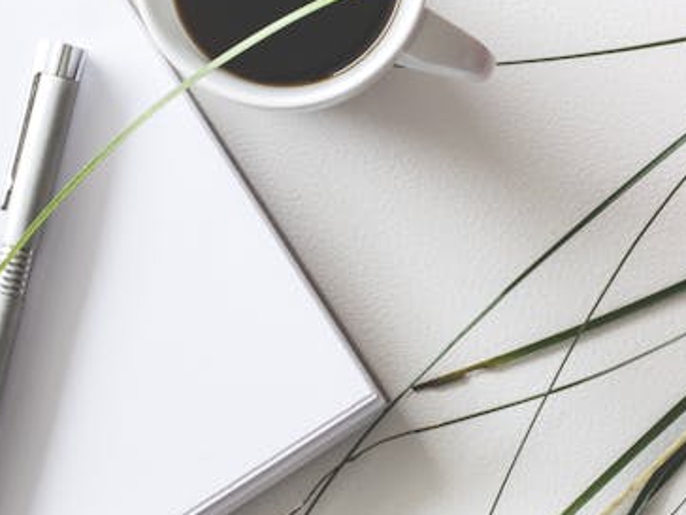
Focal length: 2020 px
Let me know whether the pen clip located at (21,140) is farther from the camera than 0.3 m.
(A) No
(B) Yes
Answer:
B
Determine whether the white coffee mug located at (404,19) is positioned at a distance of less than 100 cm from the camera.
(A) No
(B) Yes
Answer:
B
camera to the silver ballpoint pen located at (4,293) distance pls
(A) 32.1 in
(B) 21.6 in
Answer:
B
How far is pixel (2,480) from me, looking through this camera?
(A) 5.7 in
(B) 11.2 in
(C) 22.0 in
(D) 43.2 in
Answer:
C
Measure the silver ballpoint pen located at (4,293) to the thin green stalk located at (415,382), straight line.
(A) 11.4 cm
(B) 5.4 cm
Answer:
A
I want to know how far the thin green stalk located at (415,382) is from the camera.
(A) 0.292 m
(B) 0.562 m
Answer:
B
